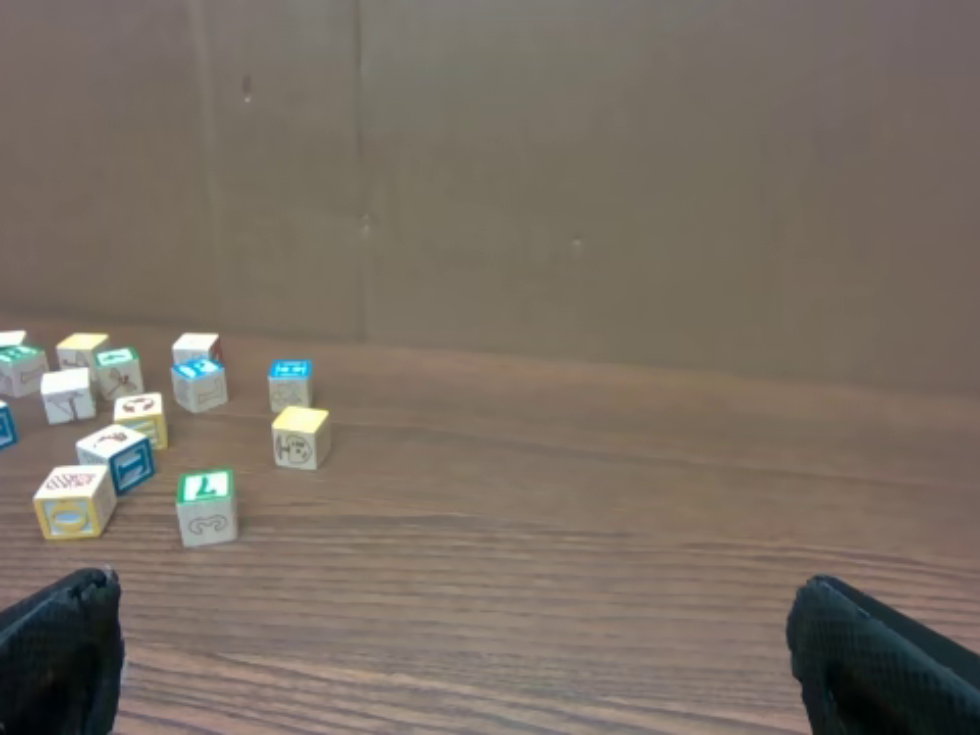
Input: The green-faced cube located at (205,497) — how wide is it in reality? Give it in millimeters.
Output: 31
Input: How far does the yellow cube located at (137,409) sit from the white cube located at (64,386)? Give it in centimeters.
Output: 7.2
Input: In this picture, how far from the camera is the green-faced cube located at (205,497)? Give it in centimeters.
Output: 36.8
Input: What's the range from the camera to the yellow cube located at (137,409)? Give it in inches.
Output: 17.8
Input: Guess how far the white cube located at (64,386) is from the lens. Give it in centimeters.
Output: 47.8
